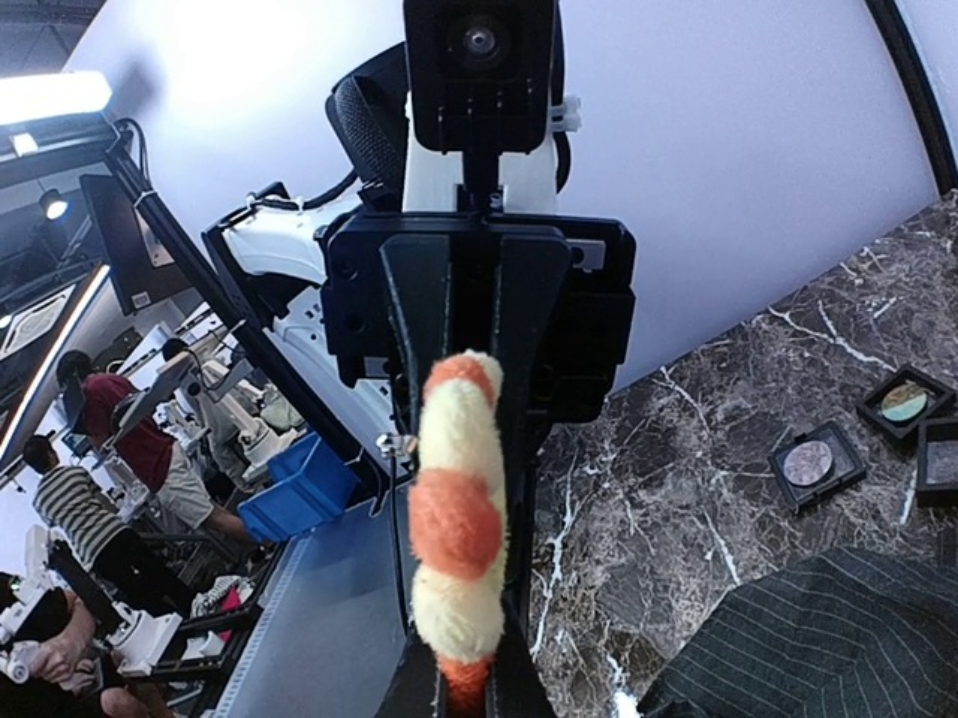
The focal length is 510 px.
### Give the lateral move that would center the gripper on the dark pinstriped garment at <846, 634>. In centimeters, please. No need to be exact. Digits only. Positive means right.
22

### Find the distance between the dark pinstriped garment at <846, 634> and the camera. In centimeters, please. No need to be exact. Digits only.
21

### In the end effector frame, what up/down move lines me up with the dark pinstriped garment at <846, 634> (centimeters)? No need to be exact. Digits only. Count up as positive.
-15

